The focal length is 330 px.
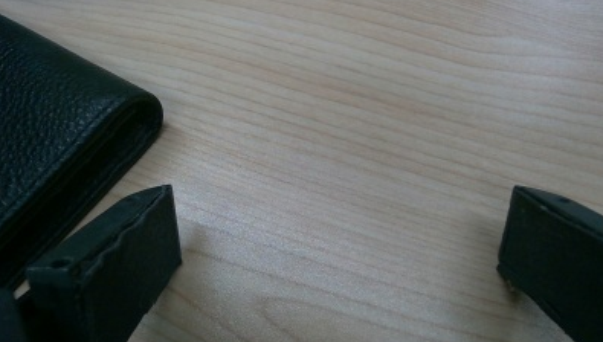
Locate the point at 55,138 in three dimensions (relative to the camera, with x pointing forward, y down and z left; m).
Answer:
(0.094, -0.009, 0.069)

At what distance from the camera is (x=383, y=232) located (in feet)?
0.320

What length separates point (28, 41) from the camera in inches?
4.39

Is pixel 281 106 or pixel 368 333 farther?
pixel 281 106

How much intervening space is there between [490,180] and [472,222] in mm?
16

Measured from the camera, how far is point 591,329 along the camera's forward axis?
6.1 cm

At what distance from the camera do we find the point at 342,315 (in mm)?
87

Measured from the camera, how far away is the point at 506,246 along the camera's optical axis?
0.276 feet

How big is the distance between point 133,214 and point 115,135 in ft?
0.181

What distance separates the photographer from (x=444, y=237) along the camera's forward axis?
0.096 meters

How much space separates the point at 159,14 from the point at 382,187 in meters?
0.121

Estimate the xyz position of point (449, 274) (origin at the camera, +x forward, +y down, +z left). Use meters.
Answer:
(0.091, 0.029, -0.042)

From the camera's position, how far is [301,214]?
101mm

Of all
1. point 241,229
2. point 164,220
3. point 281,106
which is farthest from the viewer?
point 281,106

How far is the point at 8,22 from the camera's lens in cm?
11.9

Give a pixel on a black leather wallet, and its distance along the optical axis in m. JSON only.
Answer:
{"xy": [54, 138], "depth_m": 0.094}

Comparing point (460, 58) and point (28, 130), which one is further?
point (460, 58)

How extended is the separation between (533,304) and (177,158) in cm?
11.4
